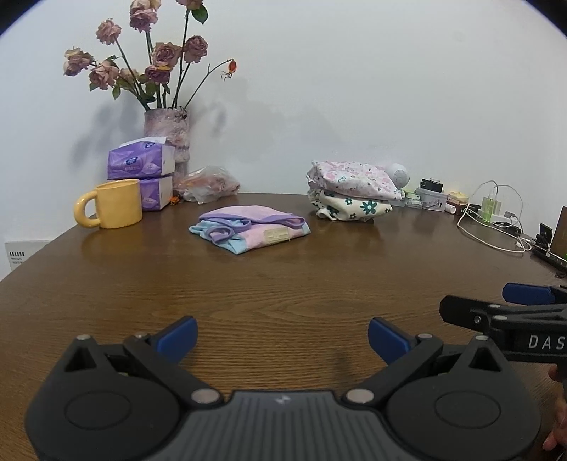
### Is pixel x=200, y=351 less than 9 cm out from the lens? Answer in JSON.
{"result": false}

